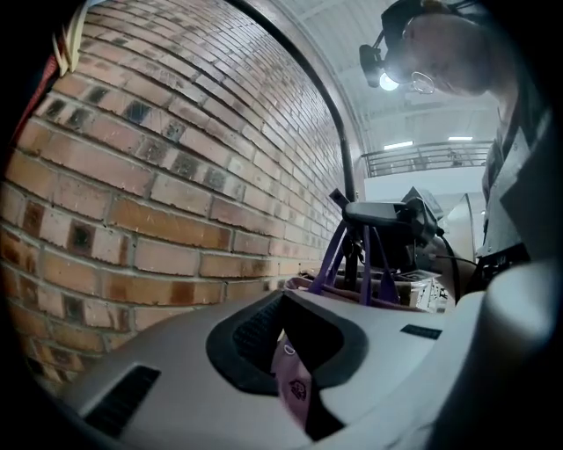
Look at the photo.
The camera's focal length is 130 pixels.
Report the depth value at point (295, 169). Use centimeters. Somewhere near 51.9 cm.
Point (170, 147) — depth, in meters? Point (170, 147) sits about 0.190 m away.
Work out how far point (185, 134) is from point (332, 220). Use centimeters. Roughly 83.3 cm in a straight line.
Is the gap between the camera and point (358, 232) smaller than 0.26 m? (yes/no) yes
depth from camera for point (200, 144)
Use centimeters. It's 23.8 cm away.
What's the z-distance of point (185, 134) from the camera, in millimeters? Around 210 mm.
